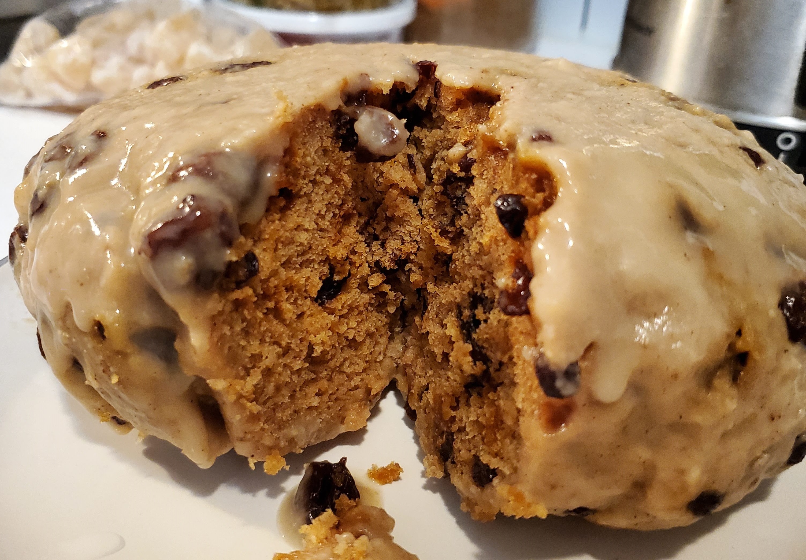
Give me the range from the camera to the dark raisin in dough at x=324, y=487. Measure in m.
0.148 m.

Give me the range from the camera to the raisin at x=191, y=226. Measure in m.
0.129 m.

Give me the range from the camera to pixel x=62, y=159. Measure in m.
0.145 m.

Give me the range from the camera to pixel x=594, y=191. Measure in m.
0.126 m.

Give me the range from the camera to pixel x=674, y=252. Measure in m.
0.127 m.

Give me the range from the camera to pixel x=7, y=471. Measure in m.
0.148 m.

